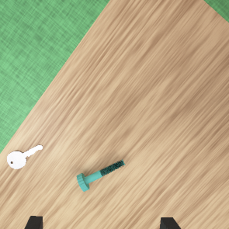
How much more must the gripper move forward for its fingers to be level with the key at (21,157)? Answer: 5.8 inches
Determine whether the key at (21,157) is positioned to the right of the gripper in the frame. Answer yes or no. Answer: no
gap between jaw tips and the bolt at (97,174)? Answer: 5.3 inches
